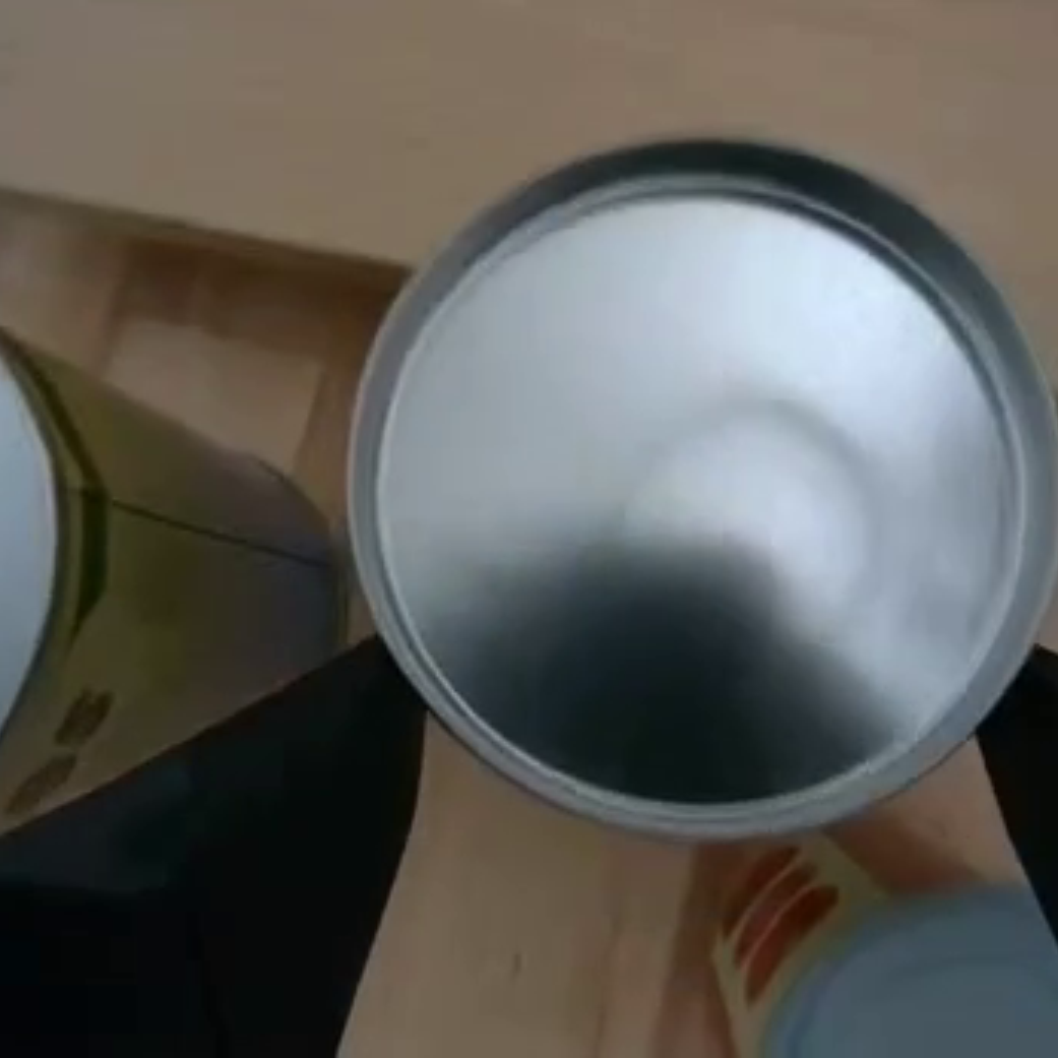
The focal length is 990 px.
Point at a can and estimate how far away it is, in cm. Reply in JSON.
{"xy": [708, 525], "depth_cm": 8.8}
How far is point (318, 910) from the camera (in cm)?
7.7
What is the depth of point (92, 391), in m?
0.108
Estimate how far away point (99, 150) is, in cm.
15.7
